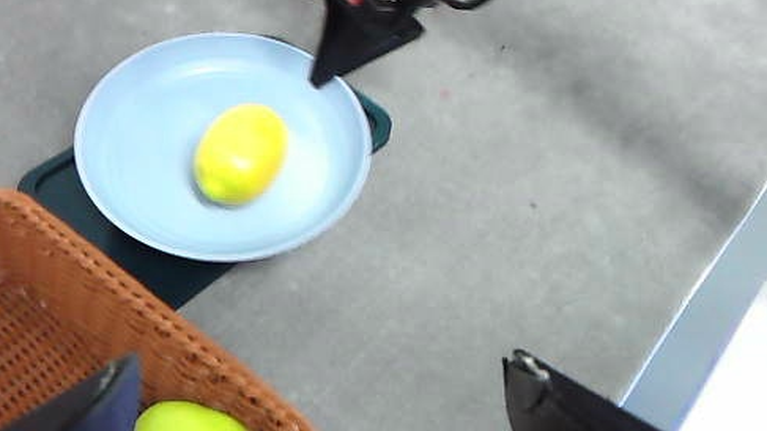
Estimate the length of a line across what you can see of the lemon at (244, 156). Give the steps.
Physical size: about 6.1 cm
Edge pixels: (204, 132), (276, 175)
Size in the image = sqrt((276 - 204)^2 + (175 - 132)^2) = 84 px
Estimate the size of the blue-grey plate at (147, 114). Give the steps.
Physical size: about 22.2 cm
Edge pixels: (74, 147), (370, 147)
Size in the image = 370 - 74 = 296 px
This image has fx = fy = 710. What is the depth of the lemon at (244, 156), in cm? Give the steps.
Distance from the camera = focal length * physical size / size in the image = 710 * 6.1 / 84 = 51.6 cm
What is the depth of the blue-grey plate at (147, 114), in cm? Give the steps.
Distance from the camera = focal length * physical size / size in the image = 710 * 22.2 / 296 = 53.2 cm
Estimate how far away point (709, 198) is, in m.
0.586
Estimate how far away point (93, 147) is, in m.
0.547
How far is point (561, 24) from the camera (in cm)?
70.6
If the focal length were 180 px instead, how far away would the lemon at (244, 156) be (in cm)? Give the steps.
Distance from the camera = focal length * physical size / size in the image = 180 * 6.1 / 84 = 13.1 cm
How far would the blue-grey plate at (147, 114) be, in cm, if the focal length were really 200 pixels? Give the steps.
Distance from the camera = focal length * physical size / size in the image = 200 * 22.2 / 296 = 15.0 cm
